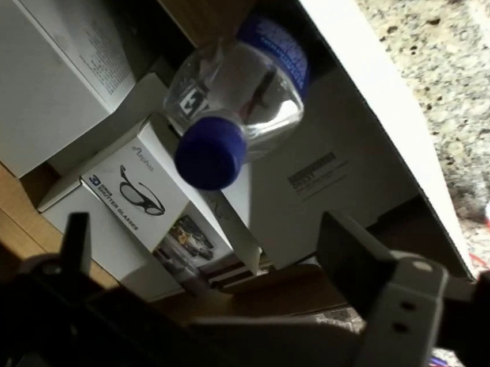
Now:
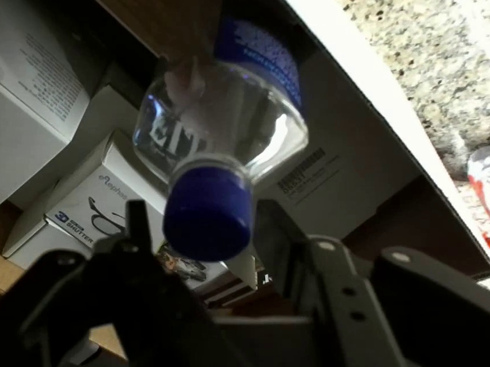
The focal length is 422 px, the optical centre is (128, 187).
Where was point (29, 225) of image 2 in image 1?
[65, 185]
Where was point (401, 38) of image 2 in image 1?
[432, 74]
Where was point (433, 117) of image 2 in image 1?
[456, 155]
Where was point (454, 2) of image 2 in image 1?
[485, 46]
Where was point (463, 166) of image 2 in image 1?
[482, 208]
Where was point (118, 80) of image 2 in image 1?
[163, 69]
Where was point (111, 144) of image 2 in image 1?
[148, 123]
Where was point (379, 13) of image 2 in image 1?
[413, 48]
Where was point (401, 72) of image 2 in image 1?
[428, 106]
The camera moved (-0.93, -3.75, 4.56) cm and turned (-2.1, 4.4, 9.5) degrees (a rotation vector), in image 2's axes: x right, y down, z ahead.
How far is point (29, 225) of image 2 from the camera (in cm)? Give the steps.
Same point in image 1: (65, 185)
Lens distortion: small
Without the rotation = (65, 185) rotated by (2.1, -4.4, -9.5) degrees = (31, 183)
Disparity in y = 183 − 225 = -42 px
Pixels from centre = 183 − 187 = -4 px
Depth = (focal length × move down − pixels from centre × move ahead) / disparity = (422 × (-3.75) − (-4) × 4.56) / (-42) = (-1582.5 − (-18.24)) / (-42) = -1564.26 / (-42) = 37.2 cm
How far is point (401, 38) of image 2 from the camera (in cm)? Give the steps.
Same point in image 1: (432, 74)
Lens distortion: small
Without the rotation = (432, 74) rotated by (2.1, -4.4, -9.5) degrees = (366, 19)
Disparity in x = 366 − 401 = -35 px
Pixels from centre = 366 − 128 = 238 px
Depth = (focal length × move right − pixels from centre × move ahead) / disparity = (422 × (-0.93) − 238 × 4.56) / (-35) = (-392.46 − 1085.28) / (-35) = -1477.74 / (-35) = 42.2 cm
